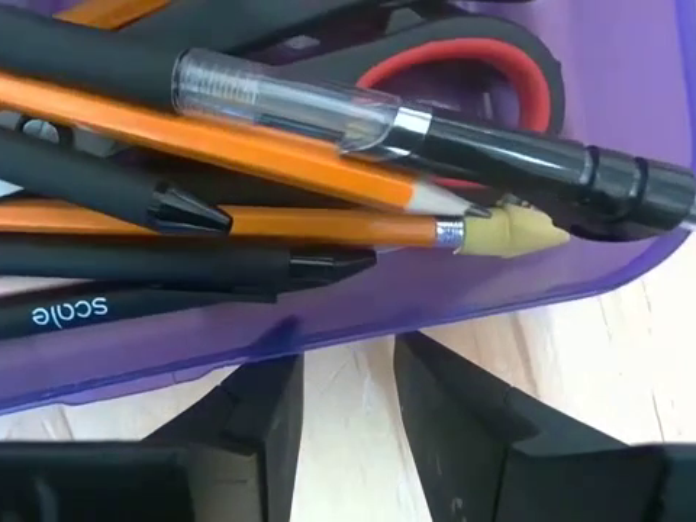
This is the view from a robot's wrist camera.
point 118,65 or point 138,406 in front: Point 118,65.
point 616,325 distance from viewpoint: 0.134m.
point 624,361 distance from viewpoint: 0.136m.
